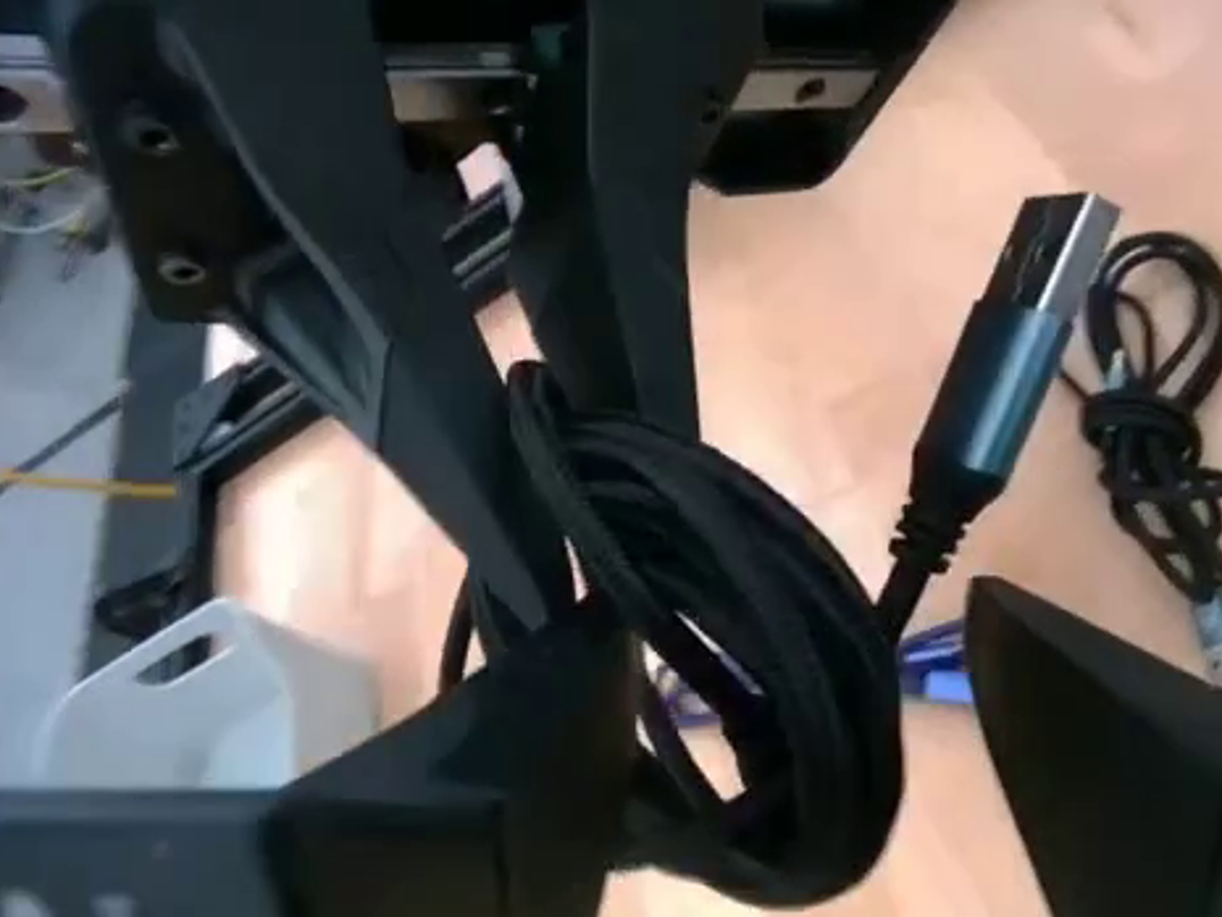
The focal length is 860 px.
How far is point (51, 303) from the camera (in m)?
3.197
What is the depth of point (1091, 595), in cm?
29.8
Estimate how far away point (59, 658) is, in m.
2.168
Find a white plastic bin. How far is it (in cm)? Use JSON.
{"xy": [227, 726], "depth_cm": 45.5}
